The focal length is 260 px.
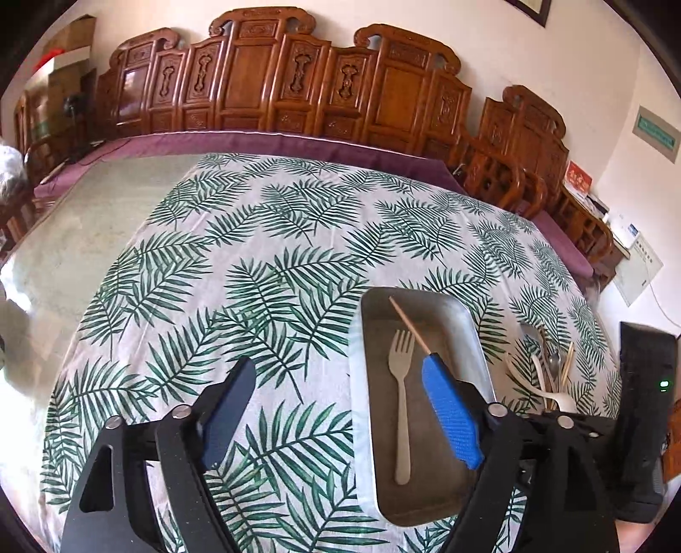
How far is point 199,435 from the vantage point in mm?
65

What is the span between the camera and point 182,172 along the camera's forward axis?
438 millimetres

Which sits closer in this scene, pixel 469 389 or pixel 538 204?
pixel 469 389

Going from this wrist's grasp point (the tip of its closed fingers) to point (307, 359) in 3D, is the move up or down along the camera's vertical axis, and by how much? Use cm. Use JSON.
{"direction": "down", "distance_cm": 3.2}

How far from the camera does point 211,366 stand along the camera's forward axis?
0.217 meters

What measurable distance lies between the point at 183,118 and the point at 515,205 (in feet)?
4.926

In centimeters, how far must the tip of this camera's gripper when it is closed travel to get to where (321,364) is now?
12.1

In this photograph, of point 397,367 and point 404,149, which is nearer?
point 397,367

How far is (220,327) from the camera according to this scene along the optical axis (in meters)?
0.246

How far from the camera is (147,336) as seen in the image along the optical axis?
0.711 ft

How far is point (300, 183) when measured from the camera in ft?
1.534

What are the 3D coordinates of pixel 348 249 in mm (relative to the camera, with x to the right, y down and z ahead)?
(12, -57, 364)

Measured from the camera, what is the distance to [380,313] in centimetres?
26.9

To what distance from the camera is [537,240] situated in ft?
1.906

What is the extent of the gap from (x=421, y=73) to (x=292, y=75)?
23.40 inches

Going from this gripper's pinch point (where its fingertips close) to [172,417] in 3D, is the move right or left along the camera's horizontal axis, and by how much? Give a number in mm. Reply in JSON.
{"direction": "left", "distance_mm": 56}

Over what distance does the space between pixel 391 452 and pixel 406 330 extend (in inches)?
5.24

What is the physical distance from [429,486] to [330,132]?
1.258 meters

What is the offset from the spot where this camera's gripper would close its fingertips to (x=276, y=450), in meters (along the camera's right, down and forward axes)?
(-0.052, 0.098, 0.052)

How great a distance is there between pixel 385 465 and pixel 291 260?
0.256 meters

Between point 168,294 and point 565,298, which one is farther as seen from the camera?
point 565,298

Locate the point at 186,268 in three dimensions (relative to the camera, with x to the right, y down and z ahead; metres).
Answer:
(-0.191, -0.026, 0.284)

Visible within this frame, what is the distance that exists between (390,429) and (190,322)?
0.737 feet

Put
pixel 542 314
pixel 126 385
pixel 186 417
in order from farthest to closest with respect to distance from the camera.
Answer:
pixel 542 314, pixel 126 385, pixel 186 417

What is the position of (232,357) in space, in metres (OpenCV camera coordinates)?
(-0.102, 0.064, 0.228)

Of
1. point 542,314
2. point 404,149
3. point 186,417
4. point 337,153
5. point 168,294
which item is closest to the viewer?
point 186,417

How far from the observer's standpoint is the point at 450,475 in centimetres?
18.4
